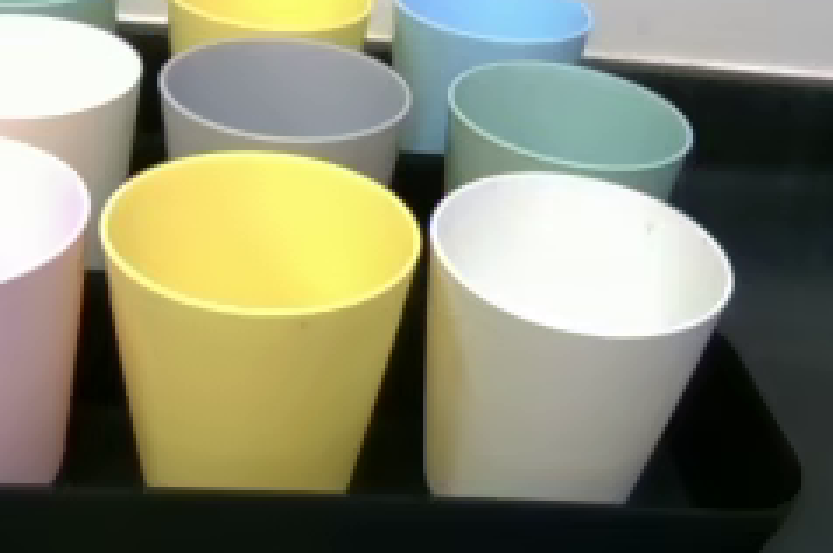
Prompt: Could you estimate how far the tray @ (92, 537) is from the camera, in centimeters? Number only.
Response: 26.6

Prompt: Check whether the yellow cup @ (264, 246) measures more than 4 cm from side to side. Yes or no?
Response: yes

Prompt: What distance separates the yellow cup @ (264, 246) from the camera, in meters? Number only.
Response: 0.294

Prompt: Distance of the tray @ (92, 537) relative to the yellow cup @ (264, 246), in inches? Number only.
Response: 3.3

